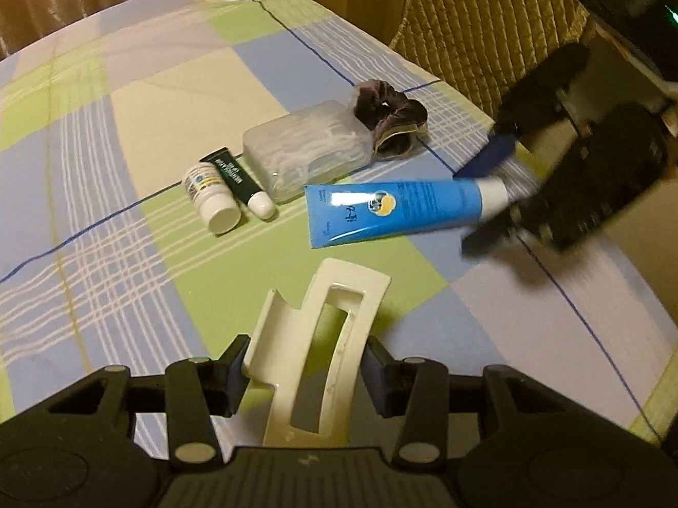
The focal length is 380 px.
How wide is the white bottle at [206, 188] where the fingers would close on it?
Answer: About 1.0 inches.
how wide the blue tube at [357, 211] is?
Answer: About 1.3 inches.
The blue tube at [357, 211] is how far from the camera?
Answer: About 9.5 inches.
